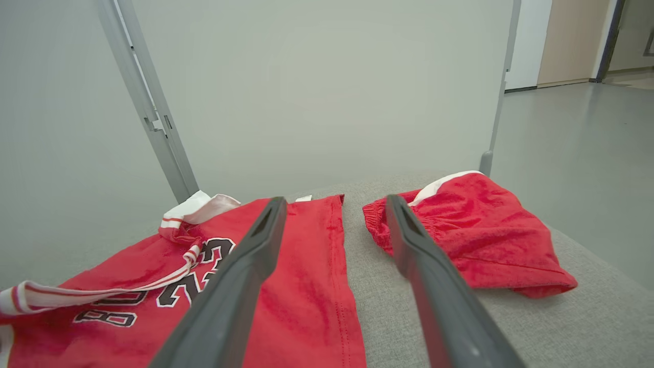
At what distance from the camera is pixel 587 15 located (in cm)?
248.6

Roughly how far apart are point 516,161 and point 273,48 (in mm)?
1681

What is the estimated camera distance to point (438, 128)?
0.78m

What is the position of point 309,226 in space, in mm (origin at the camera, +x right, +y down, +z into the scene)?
(-21, 54, 328)

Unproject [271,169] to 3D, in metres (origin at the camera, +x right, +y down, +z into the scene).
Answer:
(-0.162, -0.044, 0.742)

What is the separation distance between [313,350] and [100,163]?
0.77m

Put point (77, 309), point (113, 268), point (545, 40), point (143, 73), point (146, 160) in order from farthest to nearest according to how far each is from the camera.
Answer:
point (545, 40) → point (146, 160) → point (143, 73) → point (113, 268) → point (77, 309)

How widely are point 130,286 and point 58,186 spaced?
653 mm

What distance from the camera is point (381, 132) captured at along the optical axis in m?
0.75

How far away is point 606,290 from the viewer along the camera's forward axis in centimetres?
22.9

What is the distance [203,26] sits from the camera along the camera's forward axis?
0.57 m

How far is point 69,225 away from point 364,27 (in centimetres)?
98.5

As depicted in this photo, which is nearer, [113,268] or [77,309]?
[77,309]

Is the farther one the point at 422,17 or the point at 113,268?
the point at 422,17

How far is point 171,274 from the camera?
0.28 m

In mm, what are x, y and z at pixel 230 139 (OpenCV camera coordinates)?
(-259, -123, 684)

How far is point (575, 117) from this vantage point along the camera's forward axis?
2.12m

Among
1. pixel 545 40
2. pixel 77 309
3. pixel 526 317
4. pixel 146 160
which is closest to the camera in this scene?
pixel 526 317

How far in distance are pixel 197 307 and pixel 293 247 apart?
23.4cm

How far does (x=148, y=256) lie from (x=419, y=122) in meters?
0.73

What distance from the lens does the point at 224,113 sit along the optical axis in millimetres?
654

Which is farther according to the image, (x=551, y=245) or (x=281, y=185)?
(x=281, y=185)

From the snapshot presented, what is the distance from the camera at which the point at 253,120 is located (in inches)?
26.56
